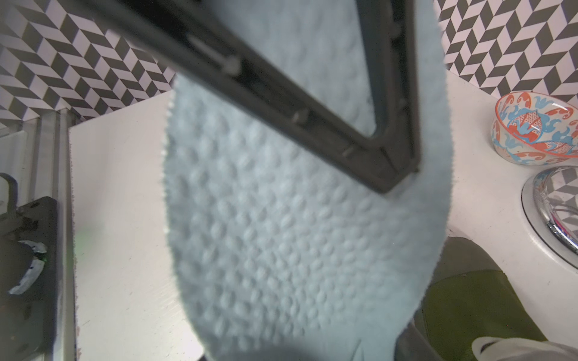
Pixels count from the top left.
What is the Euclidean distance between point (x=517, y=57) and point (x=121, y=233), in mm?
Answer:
652 mm or so.
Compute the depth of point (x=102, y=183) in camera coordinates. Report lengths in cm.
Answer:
Estimated at 30.9 cm.
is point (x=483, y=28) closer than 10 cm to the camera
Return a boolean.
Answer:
false
